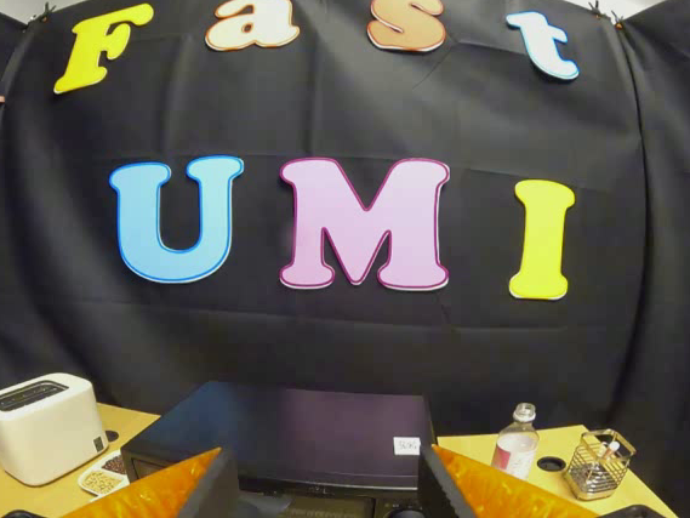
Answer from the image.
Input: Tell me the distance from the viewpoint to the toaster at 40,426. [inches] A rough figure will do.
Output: Its depth is about 16 inches.
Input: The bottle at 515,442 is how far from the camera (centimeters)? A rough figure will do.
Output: The depth is 45 centimeters.
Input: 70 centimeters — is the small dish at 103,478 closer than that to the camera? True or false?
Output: True
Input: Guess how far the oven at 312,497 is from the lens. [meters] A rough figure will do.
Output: Close to 0.29 meters.
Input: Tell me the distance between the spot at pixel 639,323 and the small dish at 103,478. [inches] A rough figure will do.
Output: approx 49 inches
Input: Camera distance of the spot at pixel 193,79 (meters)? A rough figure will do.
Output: 0.82 meters, roughly.
